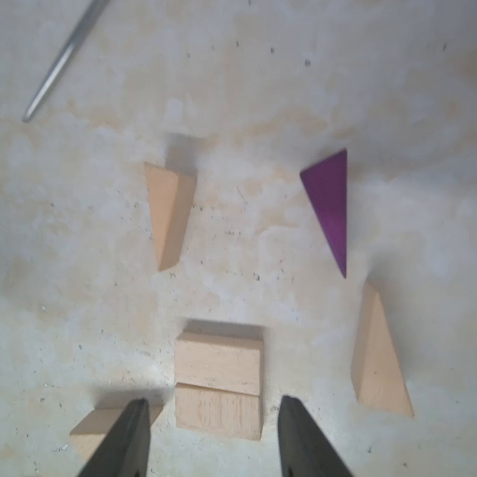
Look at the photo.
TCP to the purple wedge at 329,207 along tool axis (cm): 8.4
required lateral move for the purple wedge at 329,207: right
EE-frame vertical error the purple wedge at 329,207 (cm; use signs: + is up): 2.3
